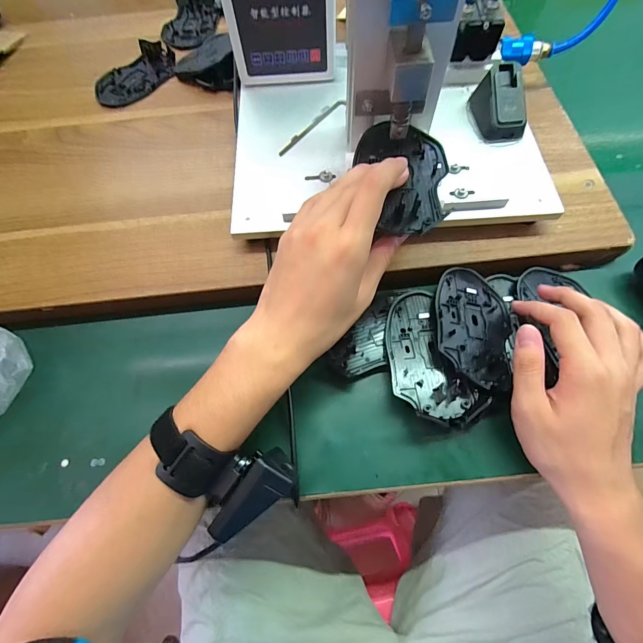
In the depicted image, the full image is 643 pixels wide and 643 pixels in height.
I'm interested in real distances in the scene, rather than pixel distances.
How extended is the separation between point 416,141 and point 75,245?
341mm

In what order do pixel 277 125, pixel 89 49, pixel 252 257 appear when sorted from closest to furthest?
1. pixel 252 257
2. pixel 277 125
3. pixel 89 49

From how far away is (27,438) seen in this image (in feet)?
0.980

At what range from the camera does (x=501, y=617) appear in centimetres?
35.9

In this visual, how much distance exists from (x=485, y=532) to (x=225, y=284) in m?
0.398

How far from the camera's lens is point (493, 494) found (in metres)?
0.411

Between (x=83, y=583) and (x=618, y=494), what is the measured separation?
0.352 m

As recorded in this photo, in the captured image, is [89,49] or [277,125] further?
[89,49]

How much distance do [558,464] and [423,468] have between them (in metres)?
0.094

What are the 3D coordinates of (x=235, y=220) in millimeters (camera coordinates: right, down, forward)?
(-79, -93, 322)

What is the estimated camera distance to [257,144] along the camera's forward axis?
1.191ft

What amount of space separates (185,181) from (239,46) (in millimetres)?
150

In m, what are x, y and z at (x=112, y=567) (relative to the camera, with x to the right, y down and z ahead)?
(-0.131, 0.154, 0.219)

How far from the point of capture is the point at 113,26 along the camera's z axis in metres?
0.513

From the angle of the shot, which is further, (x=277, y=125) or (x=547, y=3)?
(x=547, y=3)

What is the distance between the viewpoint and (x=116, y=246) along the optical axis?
0.347 meters

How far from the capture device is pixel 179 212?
14.36 inches

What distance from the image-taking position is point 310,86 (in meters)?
0.394

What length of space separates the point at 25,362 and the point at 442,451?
14.74 inches

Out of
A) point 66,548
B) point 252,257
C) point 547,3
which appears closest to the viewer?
point 66,548

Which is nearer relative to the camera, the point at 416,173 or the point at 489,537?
the point at 416,173

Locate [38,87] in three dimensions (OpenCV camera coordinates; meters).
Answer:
(-0.368, -0.305, 0.454)

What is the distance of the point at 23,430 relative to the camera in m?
0.301
